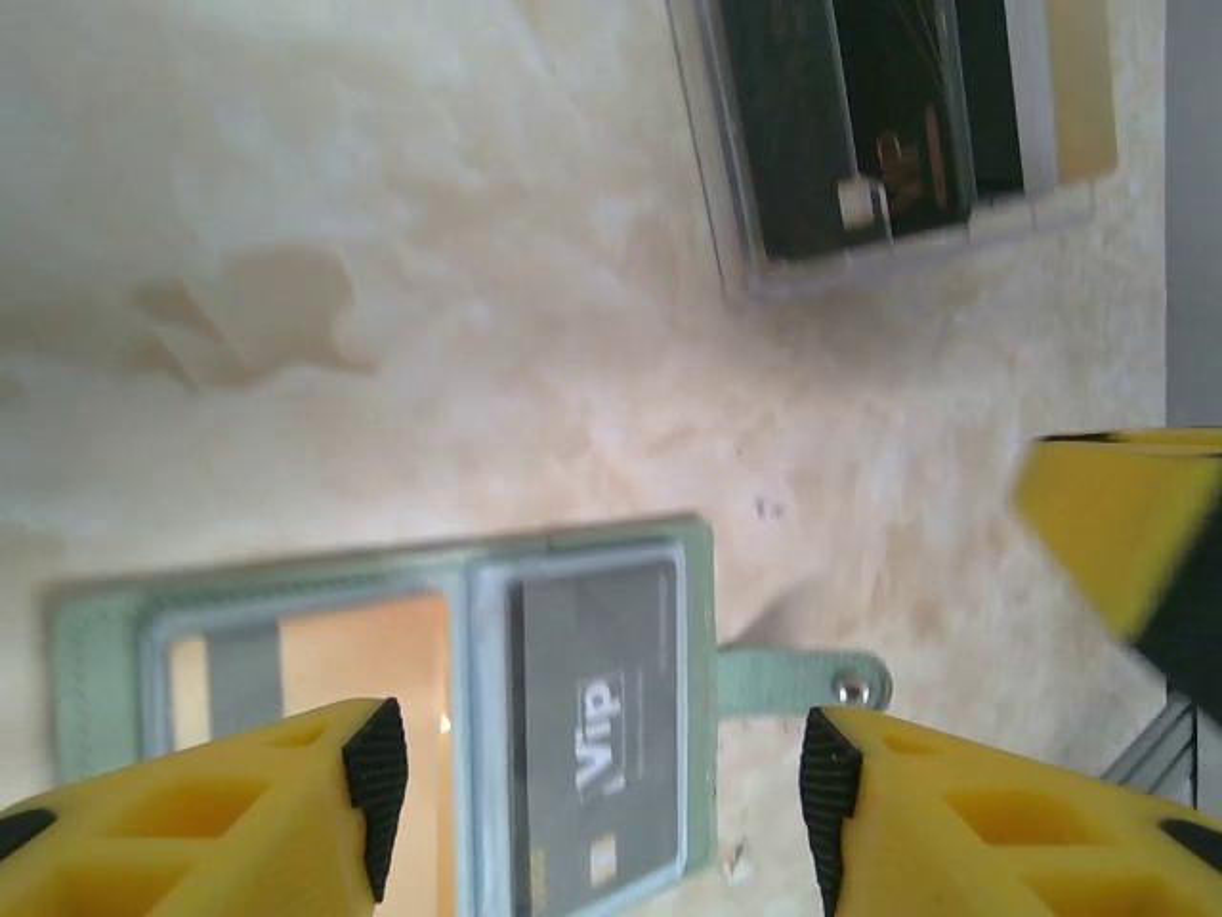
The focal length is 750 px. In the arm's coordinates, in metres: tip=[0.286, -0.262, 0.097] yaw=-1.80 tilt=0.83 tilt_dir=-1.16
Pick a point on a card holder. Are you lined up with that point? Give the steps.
Card holder: at (86, 669)
Spot straight below the gripper: (359, 634)
Gap right in the image ≈ -0.045 m
Gap up in the image ≈ -0.001 m
Image right, in the arm's axes = (cos(yaw), sin(yaw)) = (cos(-1.80), sin(-1.80)) = (-0.227, -0.974)
Image up, in the arm's axes = (-sin(yaw), cos(yaw)) = (0.974, -0.227)
Move = gap right × image right + gap up × image up = -0.045 × (-0.227, -0.974) + (-0.001) × (0.974, -0.227) = (0.009, 0.044) m
New position = tip + move = (0.286, -0.262) + (0.009, 0.044) = (0.295, -0.218) m
Length of the move = √(0.009² + 0.044²) = 0.045 m
Lined up (within 0.02 m)? 0.045 ≥ 0.02, so no
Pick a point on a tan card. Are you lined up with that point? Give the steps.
Tan card: at (363, 669)
Spot straight below the gripper: (359, 634)
Gap right in the image ≈ 0.001 m
Gap up in the image ≈ -0.007 m
Image right, in the arm's axes = (cos(yaw), sin(yaw)) = (cos(-1.80), sin(-1.80)) = (-0.227, -0.974)
Image up, in the arm's axes = (-sin(yaw), cos(yaw)) = (0.974, -0.227)
Move = gap right × image right + gap up × image up = 0.001 × (-0.227, -0.974) + (-0.007) × (0.974, -0.227) = (-0.007, 0.001) m
New position = tip + move = (0.286, -0.262) + (-0.007, 0.001) = (0.279, -0.261) m
Length of the move = √((-0.007)² + 0.001²) = 0.007 m
Lined up (within 0.02 m)? 0.007 < 0.02, so yes
